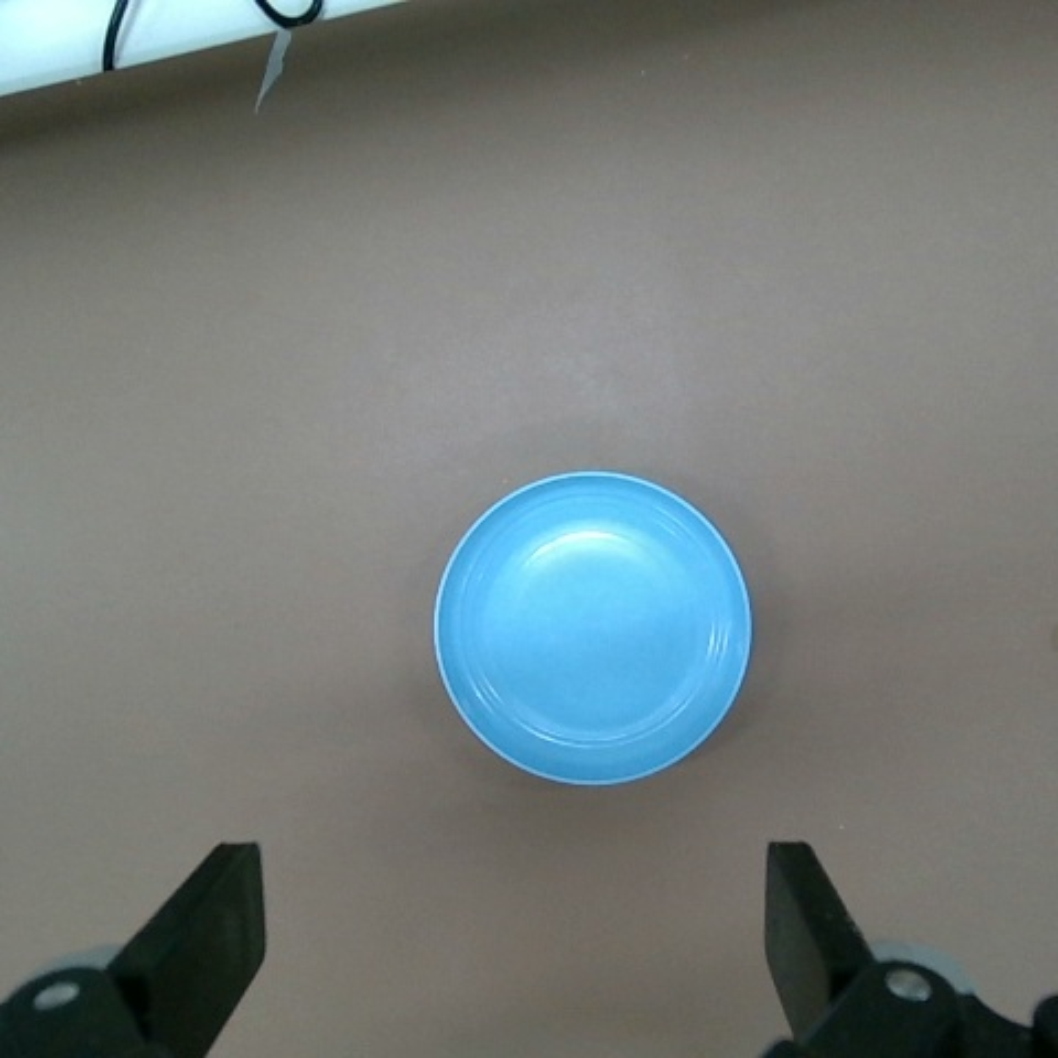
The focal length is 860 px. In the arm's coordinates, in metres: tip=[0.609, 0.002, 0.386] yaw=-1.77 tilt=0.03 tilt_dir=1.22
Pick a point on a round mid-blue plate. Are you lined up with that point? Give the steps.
Round mid-blue plate: at (591, 600)
Going straight down, the gripper lands at: (574, 585)
Offset right in the image ≈ 0.011 m
Offset up in the image ≈ -0.011 m
Image right, in the arm's axes = (cos(yaw), sin(yaw)) = (cos(-1.77), sin(-1.77)) = (-0.198, -0.980)
Image up, in the arm's axes = (-sin(yaw), cos(yaw)) = (0.980, -0.198)
Move = offset right × image right + offset up × image up = 0.011 × (-0.198, -0.980) + (-0.011) × (0.980, -0.198) = (-0.013, -0.009) m
Goal = tip + move = (0.609, 0.002) + (-0.013, -0.009) = (0.596, -0.007) m
Distance to move = √((-0.013)² + (-0.009)²) = 0.016 m
Lined up (within 0.02 m)? 0.016 < 0.02, so yes
